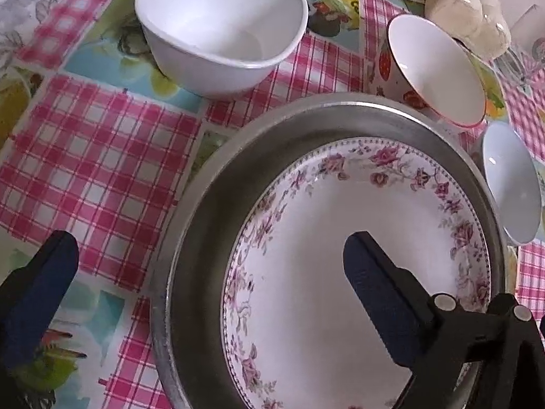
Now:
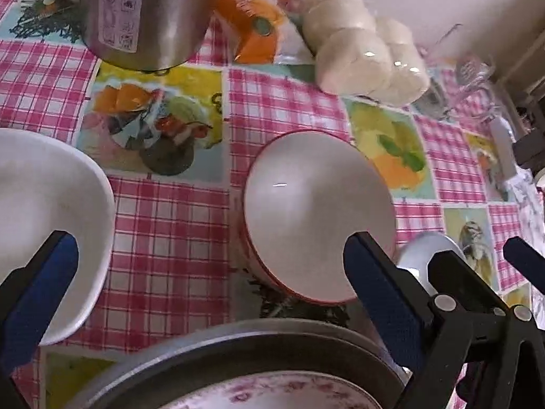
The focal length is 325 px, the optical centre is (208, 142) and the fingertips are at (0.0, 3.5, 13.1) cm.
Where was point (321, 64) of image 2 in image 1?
[429, 3]
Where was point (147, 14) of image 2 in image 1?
out of view
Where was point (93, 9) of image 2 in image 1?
out of view
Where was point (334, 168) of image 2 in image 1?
[442, 56]
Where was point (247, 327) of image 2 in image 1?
[400, 109]
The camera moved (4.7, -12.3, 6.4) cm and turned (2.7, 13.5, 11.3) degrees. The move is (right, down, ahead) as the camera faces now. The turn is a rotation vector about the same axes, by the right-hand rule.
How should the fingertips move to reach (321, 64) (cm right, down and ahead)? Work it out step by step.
Match in image 1: (429, 3)
Lens distortion: too large to triangulate
Depth ≈ 29.4 cm
Right of the camera ≈ 10.9 cm
Down from the camera ≈ -7.6 cm
From the fingertips = (right, down, depth) − fingertips = (10.9, -7.6, 29.4) − (0.0, 3.5, 13.1) = (10.9, -11.1, 16.3) cm
If I closed now, would that point be between the fingertips? no
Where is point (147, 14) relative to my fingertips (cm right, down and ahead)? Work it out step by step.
Match in image 1: out of view, so can't triangulate
Depth ≈ 22.8 cm
Right of the camera ≈ -4.6 cm
Down from the camera ≈ -9.7 cm
From the fingertips = (right, down, depth) − fingertips = (-4.6, -9.7, 22.8) − (0.0, 3.5, 13.1) = (-4.6, -13.2, 9.7) cm
If I closed now, would that point be between the fingertips? no
